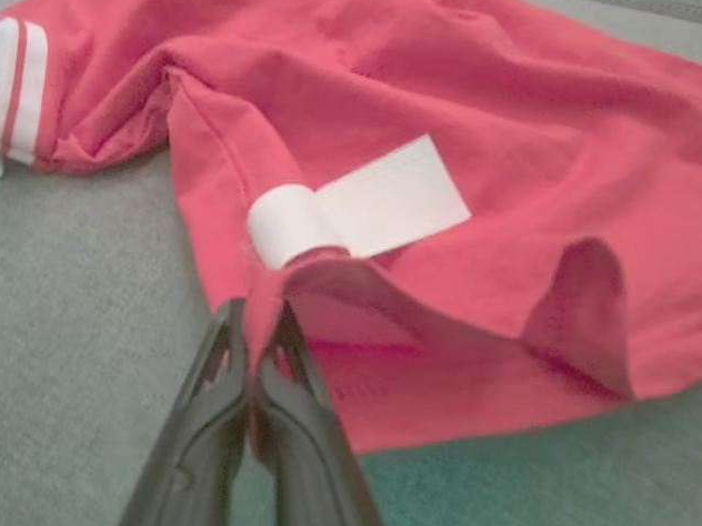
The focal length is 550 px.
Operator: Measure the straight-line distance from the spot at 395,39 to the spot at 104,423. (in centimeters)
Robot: 19.8 cm
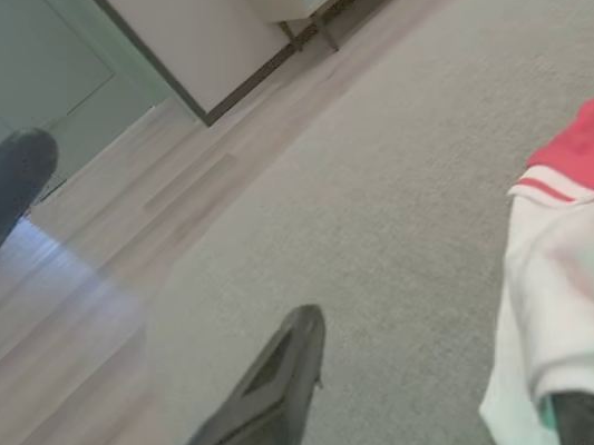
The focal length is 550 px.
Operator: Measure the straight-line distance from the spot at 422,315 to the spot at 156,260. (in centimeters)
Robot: 149.0 cm
